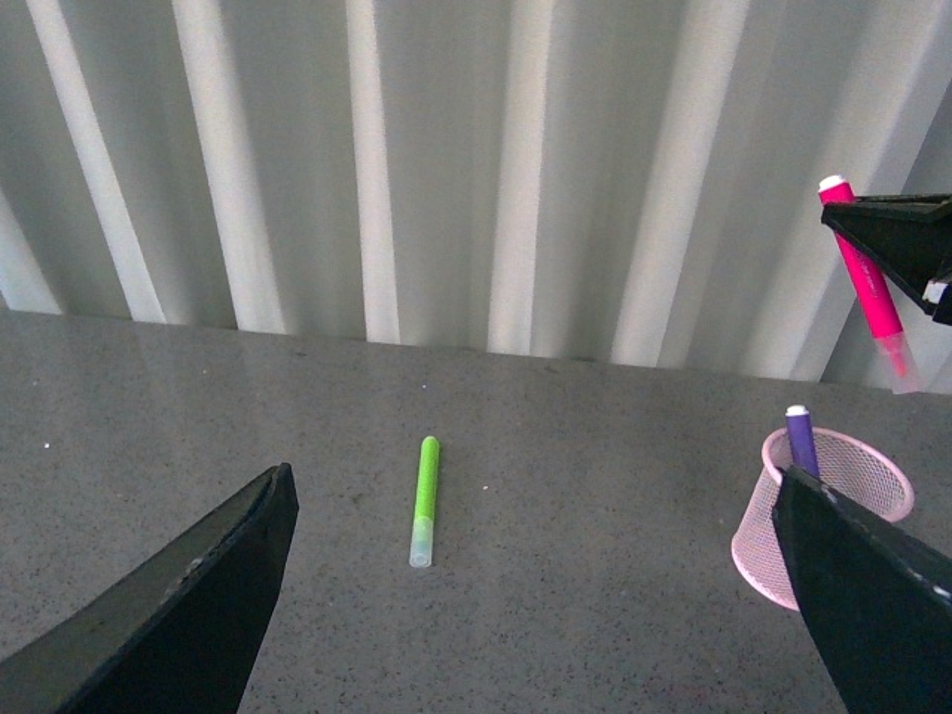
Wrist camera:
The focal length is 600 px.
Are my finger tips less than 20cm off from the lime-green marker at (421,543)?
nope
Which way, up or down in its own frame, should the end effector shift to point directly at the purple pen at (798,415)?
In the tool frame, pointing straight at the purple pen at (798,415) requires the gripper to move down.
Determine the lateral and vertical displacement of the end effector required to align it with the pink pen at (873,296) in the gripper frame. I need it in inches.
The alignment correction needed for the pink pen at (873,296) in gripper coordinates is 8.1in to the right and 2.2in down.
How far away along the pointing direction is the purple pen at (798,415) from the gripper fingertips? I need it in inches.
That'd be 10.0in.
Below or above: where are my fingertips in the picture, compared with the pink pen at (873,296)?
The fingertips appear below the pink pen at (873,296) in the picture.
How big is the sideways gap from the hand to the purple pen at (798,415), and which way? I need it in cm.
21.1cm to the right, more or less.
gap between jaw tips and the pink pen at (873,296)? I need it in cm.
About 30.2cm.
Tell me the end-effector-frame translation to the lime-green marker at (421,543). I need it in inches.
Move 1.9in to the left, 10.3in down and 9.2in forward.
